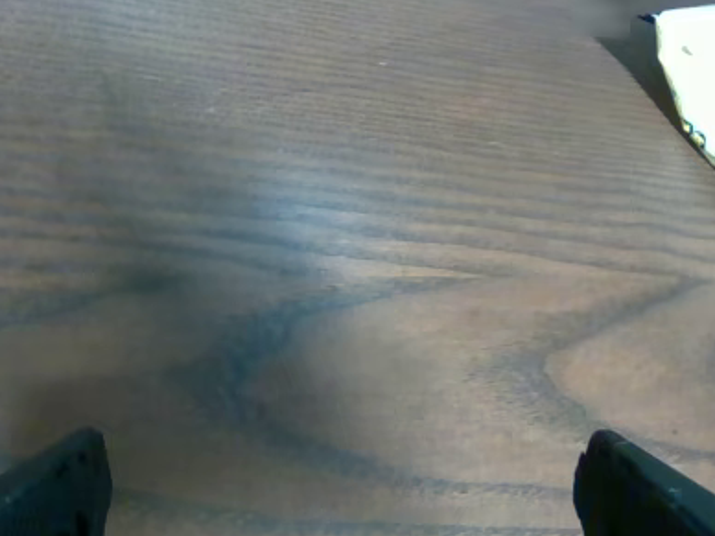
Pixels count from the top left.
Question: How far off is point (210, 177) from whoever took this picture? (in meters)
Answer: 0.209 m.

Question: Which sits in front relative to the camera, point (454, 133) or point (172, 371)?
Answer: Point (172, 371).

Question: How far does point (656, 161) lie from the point of view of this shot? (in meters)
Answer: 0.286 m.

Question: How far are point (656, 161) and point (210, 177) from each other? (in meters)
Answer: 0.209 m.

